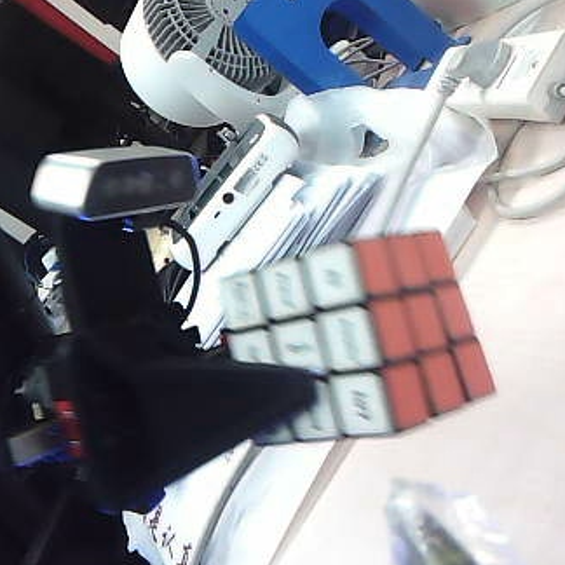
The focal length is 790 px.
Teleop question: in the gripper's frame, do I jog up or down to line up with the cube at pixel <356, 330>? Shift down.
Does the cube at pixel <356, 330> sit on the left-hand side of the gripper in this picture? nope
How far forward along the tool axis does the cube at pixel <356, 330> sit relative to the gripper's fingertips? Estimated 12.0 cm.
